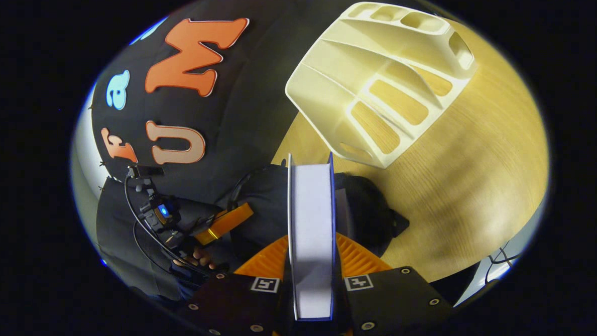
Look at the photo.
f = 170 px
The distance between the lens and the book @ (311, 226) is 4.6 inches.
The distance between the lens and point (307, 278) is 3.9 inches.
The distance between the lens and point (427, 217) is 6.9 inches.
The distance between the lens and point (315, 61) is 10.7 inches.
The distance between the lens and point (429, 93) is 7.3 inches.
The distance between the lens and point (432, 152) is 7.4 inches.
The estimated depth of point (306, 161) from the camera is 22.5 inches.
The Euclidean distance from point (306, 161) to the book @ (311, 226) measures 18.1 inches.
